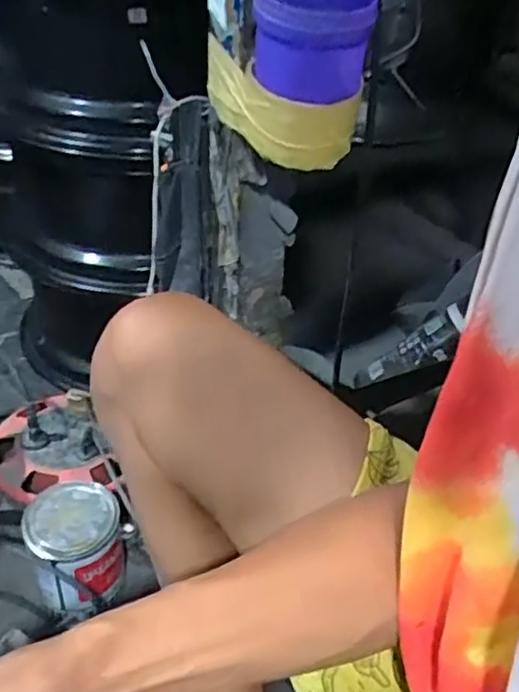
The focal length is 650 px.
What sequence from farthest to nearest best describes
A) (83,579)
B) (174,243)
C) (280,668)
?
1. (83,579)
2. (174,243)
3. (280,668)

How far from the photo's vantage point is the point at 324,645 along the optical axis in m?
0.38

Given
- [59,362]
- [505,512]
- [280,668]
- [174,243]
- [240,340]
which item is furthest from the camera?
[59,362]

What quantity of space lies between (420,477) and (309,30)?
0.27 meters

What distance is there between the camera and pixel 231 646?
0.37m

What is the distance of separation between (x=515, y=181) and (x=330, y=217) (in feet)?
3.71

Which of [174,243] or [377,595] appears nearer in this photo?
[377,595]

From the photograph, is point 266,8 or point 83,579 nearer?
point 266,8

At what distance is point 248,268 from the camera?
580 mm

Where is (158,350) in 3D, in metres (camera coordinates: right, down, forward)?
(-0.072, 0.003, 0.466)

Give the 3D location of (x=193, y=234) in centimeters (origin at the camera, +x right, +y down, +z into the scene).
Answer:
(-6.0, -10.1, 59.1)

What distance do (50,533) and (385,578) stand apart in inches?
17.96

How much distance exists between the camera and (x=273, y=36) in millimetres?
404

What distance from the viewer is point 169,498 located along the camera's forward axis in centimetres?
50.1

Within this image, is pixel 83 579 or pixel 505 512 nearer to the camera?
pixel 505 512

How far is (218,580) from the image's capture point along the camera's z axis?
38.6cm

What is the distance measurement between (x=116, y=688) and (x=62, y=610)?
0.47 metres

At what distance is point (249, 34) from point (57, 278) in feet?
1.94

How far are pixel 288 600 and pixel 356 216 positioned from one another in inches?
45.59

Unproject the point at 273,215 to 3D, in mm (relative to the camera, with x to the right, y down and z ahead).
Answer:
(12, -112, 559)

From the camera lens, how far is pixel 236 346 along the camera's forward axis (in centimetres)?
49.0

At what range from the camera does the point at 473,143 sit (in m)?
1.55

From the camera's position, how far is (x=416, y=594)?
1.228 ft
